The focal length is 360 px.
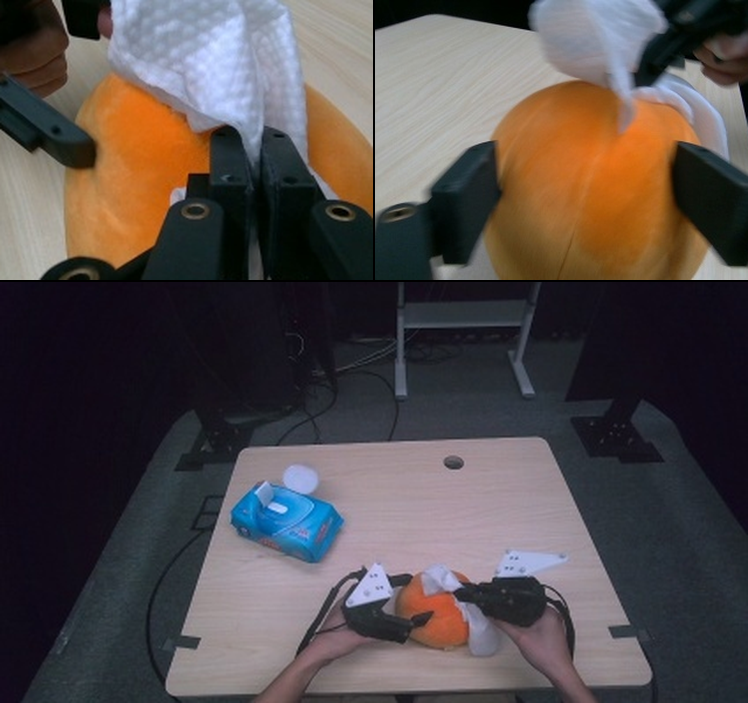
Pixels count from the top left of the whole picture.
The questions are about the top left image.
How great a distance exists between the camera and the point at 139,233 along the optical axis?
9.8 cm

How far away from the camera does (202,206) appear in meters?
0.069

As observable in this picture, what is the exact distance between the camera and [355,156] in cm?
11.7

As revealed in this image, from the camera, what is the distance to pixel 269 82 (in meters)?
0.113

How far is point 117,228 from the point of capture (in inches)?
3.96

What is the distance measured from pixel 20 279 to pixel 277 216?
17.9 cm

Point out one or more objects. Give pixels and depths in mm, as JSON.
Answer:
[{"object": "white wet wipe", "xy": [200, 37], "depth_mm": 96}, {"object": "orange pumpkin", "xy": [134, 159], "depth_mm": 102}]

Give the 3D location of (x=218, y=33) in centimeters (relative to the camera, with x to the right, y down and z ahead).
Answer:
(0.9, -2.9, 9.5)

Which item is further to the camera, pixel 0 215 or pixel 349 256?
pixel 0 215

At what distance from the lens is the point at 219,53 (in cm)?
9.4

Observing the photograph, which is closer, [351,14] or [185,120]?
[185,120]

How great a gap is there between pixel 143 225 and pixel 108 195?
1.4 cm

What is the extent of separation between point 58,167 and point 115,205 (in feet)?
0.525

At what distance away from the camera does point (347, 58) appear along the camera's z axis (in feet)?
0.849

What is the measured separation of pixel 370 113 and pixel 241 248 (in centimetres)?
18.8

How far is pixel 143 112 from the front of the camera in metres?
0.109

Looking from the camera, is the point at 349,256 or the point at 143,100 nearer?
the point at 349,256

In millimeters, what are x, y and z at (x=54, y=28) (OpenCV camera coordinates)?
(-71, -61, 196)
